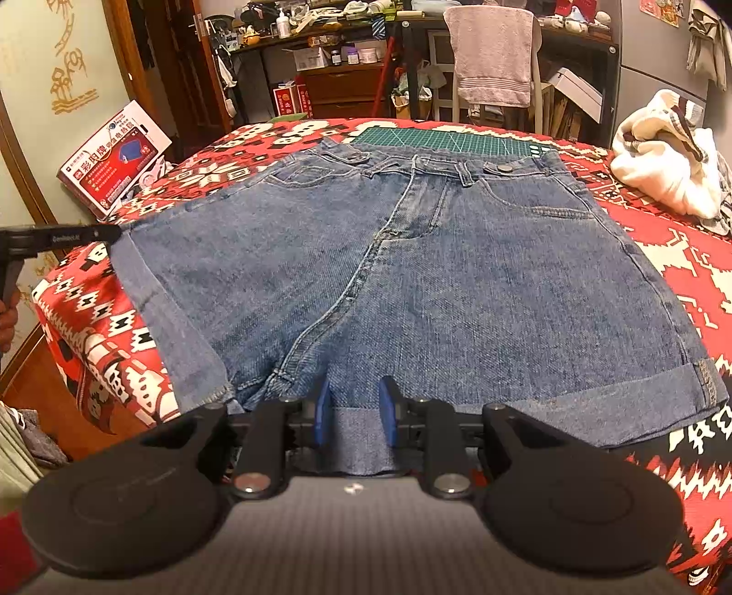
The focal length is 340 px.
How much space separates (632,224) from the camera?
25.2cm

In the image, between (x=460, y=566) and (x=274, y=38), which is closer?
(x=460, y=566)

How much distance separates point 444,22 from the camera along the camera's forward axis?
104.8 cm

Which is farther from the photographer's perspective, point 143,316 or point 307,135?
point 307,135

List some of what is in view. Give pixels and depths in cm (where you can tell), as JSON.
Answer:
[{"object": "green cutting mat", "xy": [449, 137], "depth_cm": 43.9}, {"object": "white garment", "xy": [664, 160]}, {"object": "red patterned table cover", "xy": [686, 274]}]

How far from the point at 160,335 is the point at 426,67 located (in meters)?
1.801

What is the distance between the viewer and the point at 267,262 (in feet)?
0.861

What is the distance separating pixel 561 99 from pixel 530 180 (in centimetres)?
132.8

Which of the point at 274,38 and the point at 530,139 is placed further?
the point at 274,38

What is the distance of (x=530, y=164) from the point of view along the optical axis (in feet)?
1.055

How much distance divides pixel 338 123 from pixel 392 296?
1.519ft

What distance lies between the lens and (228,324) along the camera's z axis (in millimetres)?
219

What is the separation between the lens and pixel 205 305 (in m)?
0.238

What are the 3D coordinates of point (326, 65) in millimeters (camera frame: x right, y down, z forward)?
(-137, -1272, 1513)

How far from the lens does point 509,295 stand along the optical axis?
0.201 m

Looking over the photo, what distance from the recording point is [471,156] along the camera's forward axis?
370mm

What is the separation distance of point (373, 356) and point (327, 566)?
0.152m

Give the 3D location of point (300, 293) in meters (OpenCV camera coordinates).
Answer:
(-0.036, -0.005, 0.231)
